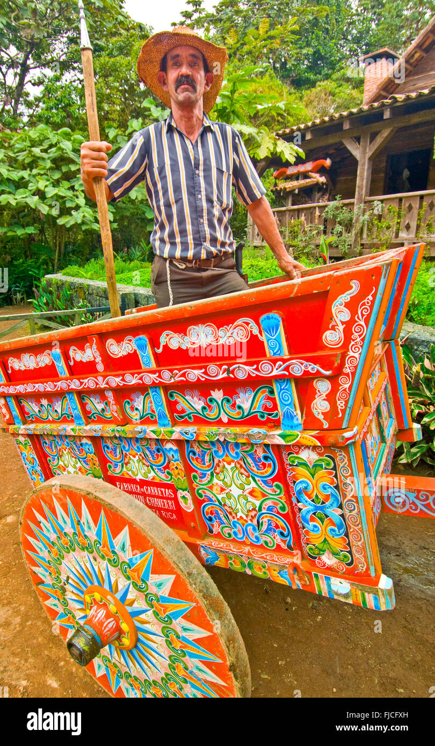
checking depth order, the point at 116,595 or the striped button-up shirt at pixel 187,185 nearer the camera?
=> Looks like the point at 116,595.
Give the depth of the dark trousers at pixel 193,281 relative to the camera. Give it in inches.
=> That's 75.9 in.
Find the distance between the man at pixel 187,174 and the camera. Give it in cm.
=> I'd estimate 189.4 cm.
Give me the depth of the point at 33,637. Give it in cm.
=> 171.7 cm, roughly.
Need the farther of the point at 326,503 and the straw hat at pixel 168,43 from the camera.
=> The straw hat at pixel 168,43 is the farther one.
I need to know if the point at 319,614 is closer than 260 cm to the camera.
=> yes
